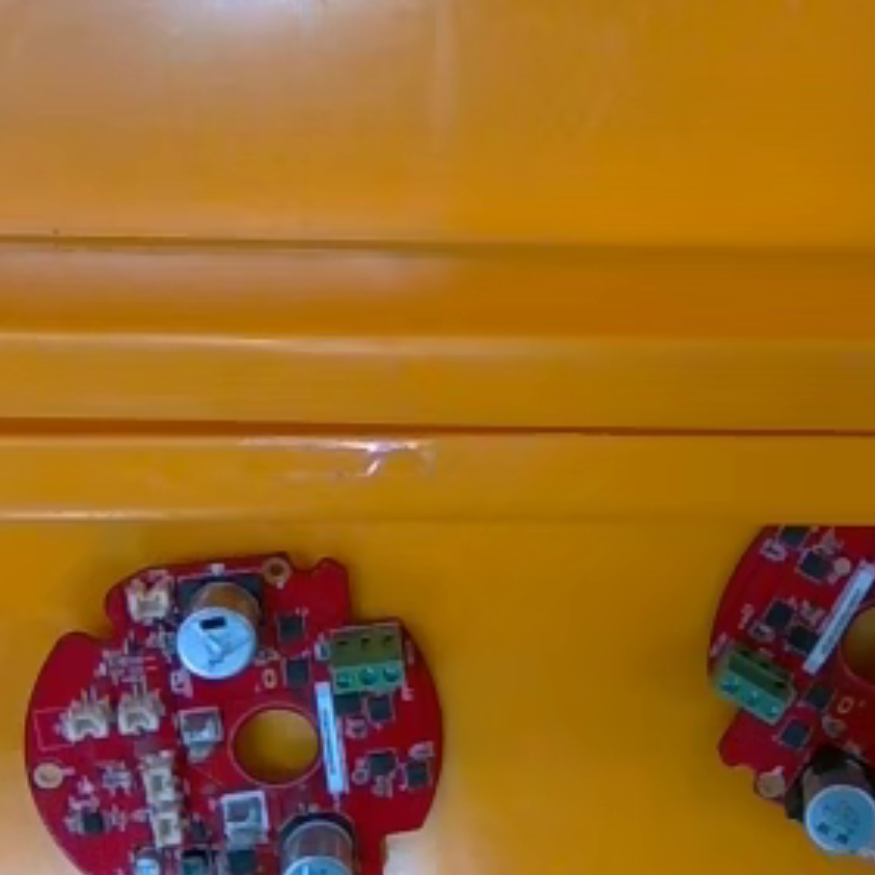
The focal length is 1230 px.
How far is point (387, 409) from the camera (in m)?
0.200
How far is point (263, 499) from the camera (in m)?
0.198
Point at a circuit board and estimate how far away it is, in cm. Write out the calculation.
Position in the image: (163, 745)
Endpoints: (25, 762), (441, 720)
Apparent span = √((441 − 25)² + (762 − 720)²) = 418 px
Real span ≈ 9.4 cm
Depth = focal length × real span / apparent span = 1230 × 9.4 / 418 = 27.7 cm
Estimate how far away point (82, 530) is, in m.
0.273
